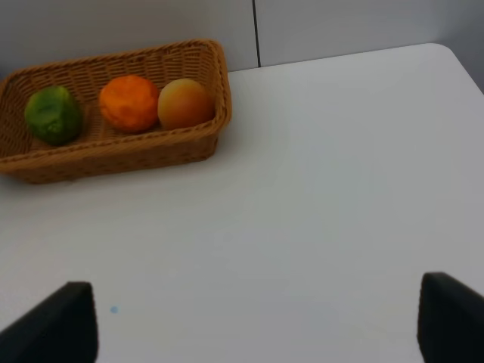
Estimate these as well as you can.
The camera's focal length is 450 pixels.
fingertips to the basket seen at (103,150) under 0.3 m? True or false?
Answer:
false
